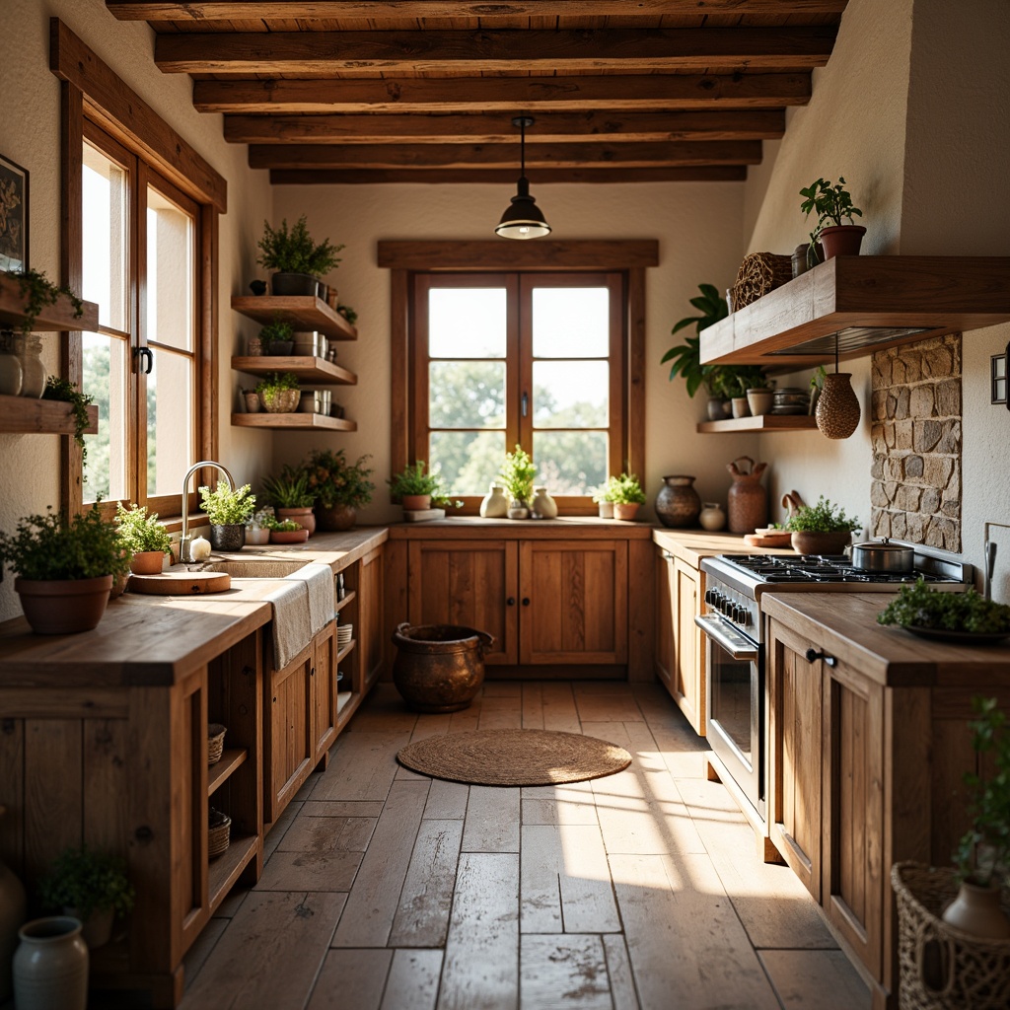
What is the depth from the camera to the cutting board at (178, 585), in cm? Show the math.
Opposite edges: (127, 585), (230, 581)
True size parallel to the image plane ≈ 34.4 cm
Size in the image = √((230 − 127)² + (585 − 581)²) = 103 px
Focal length ≈ 990 px
Distance = focal length × true size ÷ size in the image = 990 × 34.4 ÷ 103 = 330.6 cm
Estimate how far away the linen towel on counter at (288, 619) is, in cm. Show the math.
Opposite edges: (286, 581), (295, 657)
True size parallel to the image plane ≈ 25.8 cm
Size in the image = √((295 − 286)² + (657 − 581)²) = 77 px
Distance = focal length × true size ÷ size in the image = 990 × 25.8 ÷ 77 = 331.7 cm
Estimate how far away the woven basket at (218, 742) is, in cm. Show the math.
Opposite edges: (214, 722), (213, 765)
True size parallel to the image plane ≈ 12.5 cm
Size in the image = √((214 − 213)² + (765 − 722)²) = 43 px
Distance = focal length × true size ÷ size in the image = 990 × 12.5 ÷ 43 = 287.8 cm
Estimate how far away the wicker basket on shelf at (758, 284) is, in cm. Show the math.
Opposite edges: (728, 292), (790, 256)
True size parallel to the image plane ≈ 28.1 cm
Size in the image = √((790 − 728)² + (292 − 256)²) = 72 px
Distance = focal length × true size ÷ size in the image = 990 × 28.1 ÷ 72 = 386.4 cm
